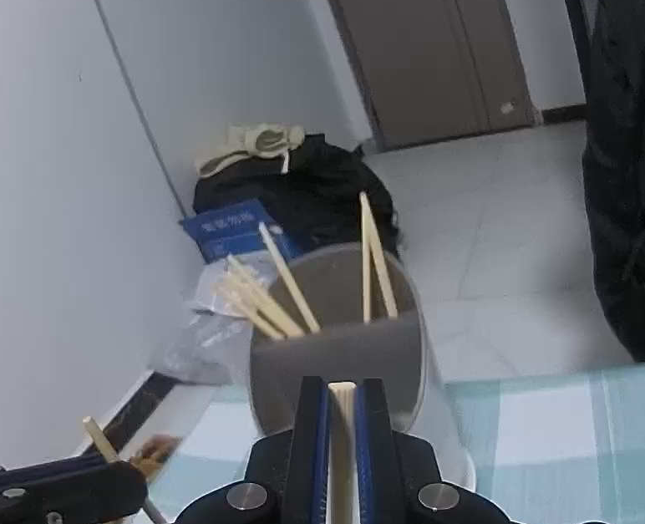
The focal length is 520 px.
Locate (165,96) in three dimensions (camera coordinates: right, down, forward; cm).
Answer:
(-48.4, -50.3, 146.8)

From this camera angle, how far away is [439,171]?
2183mm

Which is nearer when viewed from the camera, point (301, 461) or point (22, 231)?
point (301, 461)

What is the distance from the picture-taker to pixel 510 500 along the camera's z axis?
302 millimetres

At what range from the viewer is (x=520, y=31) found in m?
2.113

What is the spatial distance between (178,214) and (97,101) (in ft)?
1.367

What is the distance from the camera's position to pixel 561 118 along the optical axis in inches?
88.32

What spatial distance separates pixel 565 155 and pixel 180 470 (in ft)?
6.284

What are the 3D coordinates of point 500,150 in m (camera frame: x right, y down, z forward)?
(0.793, -0.503, 2.177)

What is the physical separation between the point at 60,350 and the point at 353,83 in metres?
2.014

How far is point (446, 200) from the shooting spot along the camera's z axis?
6.146 feet

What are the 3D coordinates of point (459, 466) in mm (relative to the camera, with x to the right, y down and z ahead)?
(88, 133, 307)

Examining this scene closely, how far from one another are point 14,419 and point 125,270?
0.497m

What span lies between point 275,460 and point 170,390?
53.12 inches

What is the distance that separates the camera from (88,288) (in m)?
1.181

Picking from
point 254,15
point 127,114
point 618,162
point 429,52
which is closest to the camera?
point 618,162

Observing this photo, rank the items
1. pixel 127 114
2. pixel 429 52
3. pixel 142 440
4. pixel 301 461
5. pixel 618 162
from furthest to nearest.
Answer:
pixel 429 52, pixel 127 114, pixel 142 440, pixel 618 162, pixel 301 461

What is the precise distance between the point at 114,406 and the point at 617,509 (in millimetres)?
1203

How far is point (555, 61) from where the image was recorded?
2.118 metres

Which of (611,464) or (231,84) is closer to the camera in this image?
(611,464)

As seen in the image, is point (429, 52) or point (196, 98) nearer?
point (196, 98)

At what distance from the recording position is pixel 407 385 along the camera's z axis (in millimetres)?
289

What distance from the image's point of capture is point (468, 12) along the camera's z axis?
2.169 m
